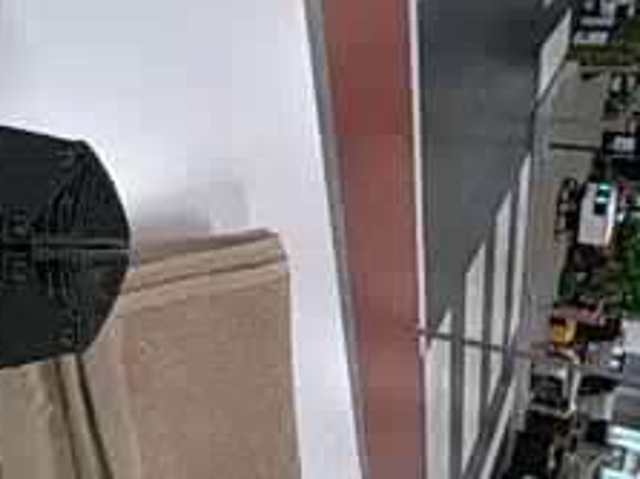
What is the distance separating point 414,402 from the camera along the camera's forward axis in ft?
13.129

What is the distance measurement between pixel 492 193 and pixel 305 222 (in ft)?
15.880

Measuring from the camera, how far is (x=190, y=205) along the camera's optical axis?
372 millimetres

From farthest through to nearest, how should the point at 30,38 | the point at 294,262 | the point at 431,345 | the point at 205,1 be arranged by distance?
the point at 431,345
the point at 294,262
the point at 205,1
the point at 30,38

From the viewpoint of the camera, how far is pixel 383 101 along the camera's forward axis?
9.772 feet

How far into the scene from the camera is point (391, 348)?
3.545m

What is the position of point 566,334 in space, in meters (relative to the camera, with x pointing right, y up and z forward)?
(3.617, -1.390, 8.977)

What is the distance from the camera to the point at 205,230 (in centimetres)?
38.9

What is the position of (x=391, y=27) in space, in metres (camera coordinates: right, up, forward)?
(0.340, 1.001, 2.931)

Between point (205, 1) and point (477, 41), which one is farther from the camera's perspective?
point (477, 41)

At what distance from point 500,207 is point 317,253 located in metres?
5.162

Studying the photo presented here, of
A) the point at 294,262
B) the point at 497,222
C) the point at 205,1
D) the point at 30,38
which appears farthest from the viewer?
the point at 497,222

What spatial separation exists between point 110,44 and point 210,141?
93 millimetres

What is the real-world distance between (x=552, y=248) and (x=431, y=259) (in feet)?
16.261

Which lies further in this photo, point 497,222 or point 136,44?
point 497,222

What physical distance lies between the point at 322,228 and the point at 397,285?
3.014m

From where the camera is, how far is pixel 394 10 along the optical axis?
9.594ft

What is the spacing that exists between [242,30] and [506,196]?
5.450 metres

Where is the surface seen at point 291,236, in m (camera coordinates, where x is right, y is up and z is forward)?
(-0.022, 0.002, 0.482)

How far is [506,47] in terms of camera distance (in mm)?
4867

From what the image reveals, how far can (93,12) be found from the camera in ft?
0.941

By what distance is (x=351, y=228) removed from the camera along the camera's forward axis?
292.0 centimetres

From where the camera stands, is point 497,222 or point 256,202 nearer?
point 256,202
